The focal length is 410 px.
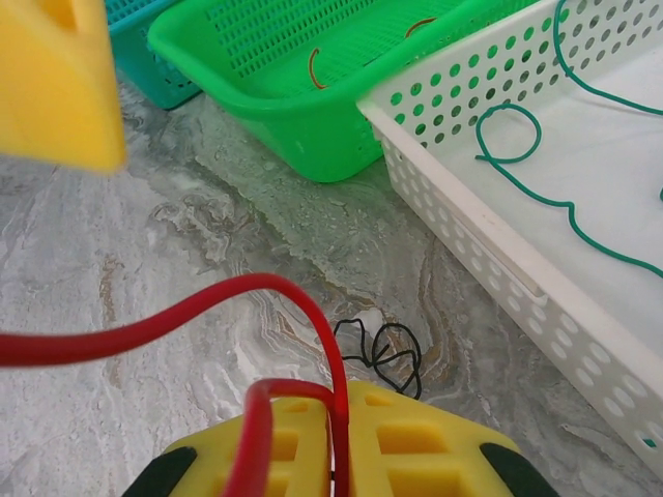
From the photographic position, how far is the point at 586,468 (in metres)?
0.175

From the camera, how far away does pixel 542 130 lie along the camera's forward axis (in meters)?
0.300

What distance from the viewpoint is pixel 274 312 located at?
0.262 m

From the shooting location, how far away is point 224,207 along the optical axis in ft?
1.097

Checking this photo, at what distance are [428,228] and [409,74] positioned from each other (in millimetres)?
99

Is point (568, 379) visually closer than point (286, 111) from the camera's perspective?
Yes

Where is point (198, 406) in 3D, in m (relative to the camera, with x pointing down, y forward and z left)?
(0.091, 0.233, 0.078)

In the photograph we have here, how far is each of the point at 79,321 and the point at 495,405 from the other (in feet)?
0.931

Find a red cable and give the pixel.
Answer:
[201, 301]

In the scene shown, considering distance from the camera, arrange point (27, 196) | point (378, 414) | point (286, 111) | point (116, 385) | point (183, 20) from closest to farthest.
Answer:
1. point (378, 414)
2. point (286, 111)
3. point (116, 385)
4. point (183, 20)
5. point (27, 196)

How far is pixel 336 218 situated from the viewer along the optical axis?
29.8cm

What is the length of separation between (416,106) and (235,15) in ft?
0.788

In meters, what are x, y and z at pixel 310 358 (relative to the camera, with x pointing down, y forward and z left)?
(0.064, 0.236, 0.013)

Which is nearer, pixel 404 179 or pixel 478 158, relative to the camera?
pixel 404 179

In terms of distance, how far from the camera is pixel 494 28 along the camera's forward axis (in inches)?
10.00

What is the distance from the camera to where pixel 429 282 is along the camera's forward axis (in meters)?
0.249

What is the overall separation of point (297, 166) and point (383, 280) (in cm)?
11.3

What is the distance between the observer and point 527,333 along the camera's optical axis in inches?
8.23
